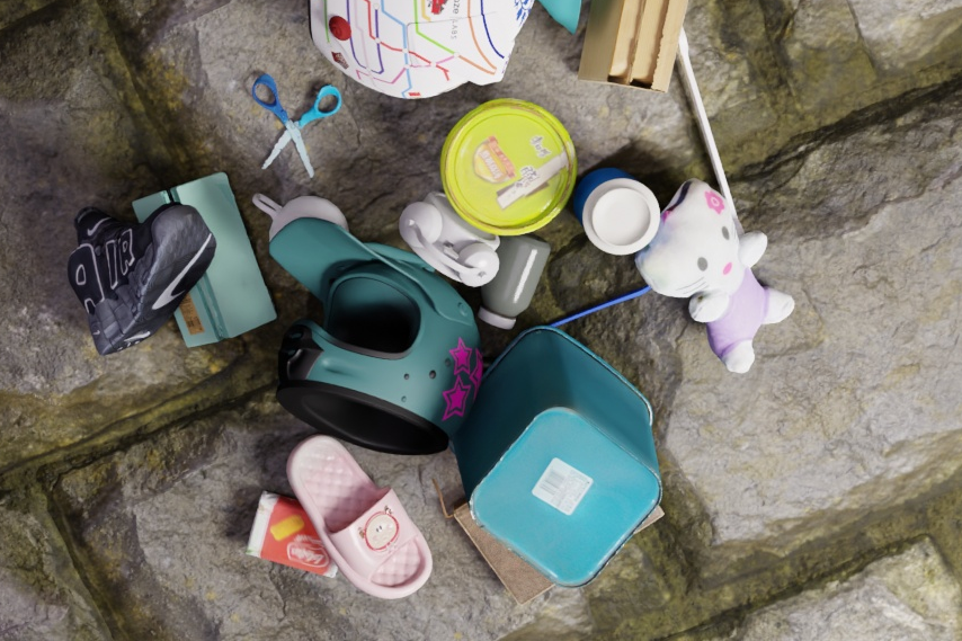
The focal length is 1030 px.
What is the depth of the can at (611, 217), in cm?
112.0
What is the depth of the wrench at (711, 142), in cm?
115.5
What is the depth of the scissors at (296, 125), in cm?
118.8
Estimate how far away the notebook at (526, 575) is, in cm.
123.5
